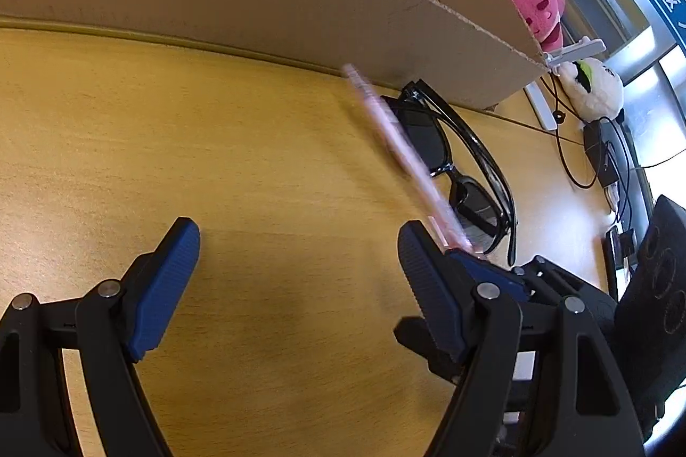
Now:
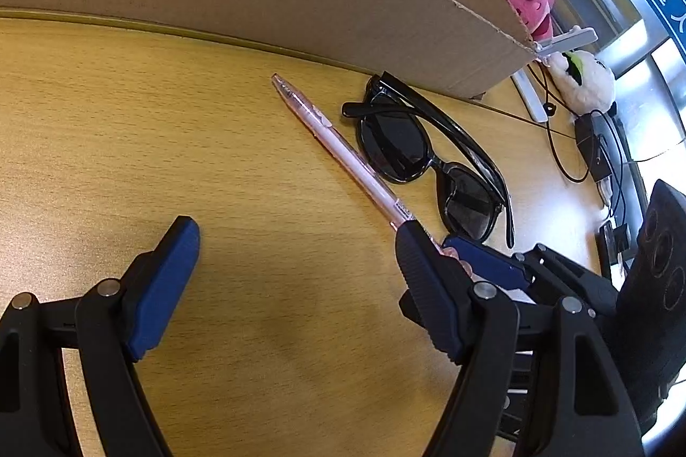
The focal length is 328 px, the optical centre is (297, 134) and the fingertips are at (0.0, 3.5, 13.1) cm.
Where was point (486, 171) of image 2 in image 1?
[496, 183]
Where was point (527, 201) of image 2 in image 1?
[535, 209]
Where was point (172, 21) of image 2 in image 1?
[212, 39]
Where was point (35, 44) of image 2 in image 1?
[71, 58]
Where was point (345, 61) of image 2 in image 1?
[369, 76]
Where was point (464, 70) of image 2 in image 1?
[479, 84]
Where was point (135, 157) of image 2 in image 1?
[153, 165]
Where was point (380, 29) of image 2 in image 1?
[404, 48]
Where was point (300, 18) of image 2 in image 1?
[331, 39]
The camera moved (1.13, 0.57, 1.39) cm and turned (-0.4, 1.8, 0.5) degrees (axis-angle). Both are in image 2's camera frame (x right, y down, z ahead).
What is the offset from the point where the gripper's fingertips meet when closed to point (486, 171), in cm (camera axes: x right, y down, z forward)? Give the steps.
In image 1: (496, 183)
Lens distortion: too large to triangulate
Depth by eye ≈ 18.3 cm
Right of the camera ≈ 12.0 cm
Down from the camera ≈ 2.4 cm
Offset = (right, down, depth) - fingertips = (12.0, 2.4, 18.3) - (0.0, 3.5, 13.1) = (12.0, -1.1, 5.2) cm
Between the fingers? no
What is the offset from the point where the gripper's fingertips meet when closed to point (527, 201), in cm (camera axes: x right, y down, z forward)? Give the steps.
In image 1: (535, 209)
Lens distortion: too large to triangulate
Depth by eye ≈ 25.4 cm
Right of the camera ≈ 22.1 cm
Down from the camera ≈ 6.4 cm
Offset = (right, down, depth) - fingertips = (22.1, 6.4, 25.4) - (0.0, 3.5, 13.1) = (22.1, 2.9, 12.3) cm
Between the fingers? no
